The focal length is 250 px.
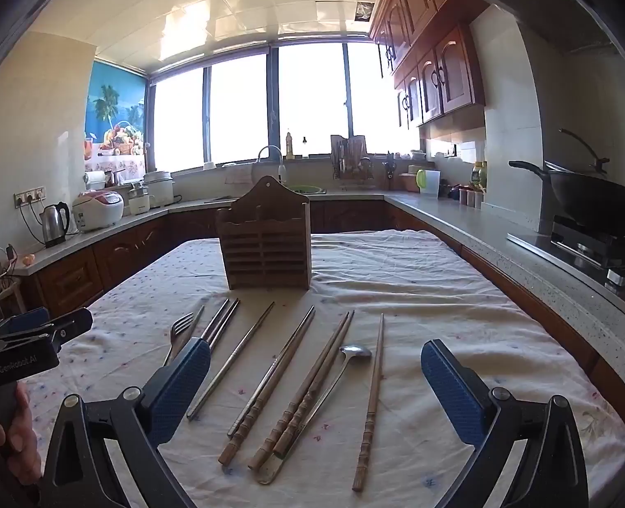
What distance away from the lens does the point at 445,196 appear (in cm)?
144.2

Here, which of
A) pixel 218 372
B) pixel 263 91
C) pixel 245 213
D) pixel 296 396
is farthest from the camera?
pixel 263 91

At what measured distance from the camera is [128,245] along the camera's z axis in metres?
1.139

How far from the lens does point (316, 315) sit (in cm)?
33.2

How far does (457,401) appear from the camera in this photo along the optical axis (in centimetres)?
6.4

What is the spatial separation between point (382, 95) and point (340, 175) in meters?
0.949

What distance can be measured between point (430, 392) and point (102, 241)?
1.382m

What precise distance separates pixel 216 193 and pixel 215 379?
2037mm

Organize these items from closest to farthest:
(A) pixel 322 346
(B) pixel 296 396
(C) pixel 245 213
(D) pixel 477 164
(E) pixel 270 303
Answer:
(B) pixel 296 396 → (A) pixel 322 346 → (E) pixel 270 303 → (C) pixel 245 213 → (D) pixel 477 164

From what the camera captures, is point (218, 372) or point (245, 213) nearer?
point (218, 372)

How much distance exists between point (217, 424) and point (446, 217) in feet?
2.587

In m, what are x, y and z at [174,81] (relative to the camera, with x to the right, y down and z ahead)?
(-1.412, -1.793, 1.854)

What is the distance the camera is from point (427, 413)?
0.535 feet

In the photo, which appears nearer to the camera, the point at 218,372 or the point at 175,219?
the point at 218,372

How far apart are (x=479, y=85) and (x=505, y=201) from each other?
490 millimetres

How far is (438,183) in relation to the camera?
4.110ft

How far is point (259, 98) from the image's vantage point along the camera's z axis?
193.6cm

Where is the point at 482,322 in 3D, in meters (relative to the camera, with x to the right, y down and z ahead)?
(0.230, 0.089, 0.276)

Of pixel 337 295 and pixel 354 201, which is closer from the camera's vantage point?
pixel 337 295

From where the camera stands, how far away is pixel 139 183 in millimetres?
1527

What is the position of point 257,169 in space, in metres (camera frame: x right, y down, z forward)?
(-0.443, -0.687, 1.935)

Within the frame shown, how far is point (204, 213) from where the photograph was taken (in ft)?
4.973

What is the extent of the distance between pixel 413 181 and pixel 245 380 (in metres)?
1.719
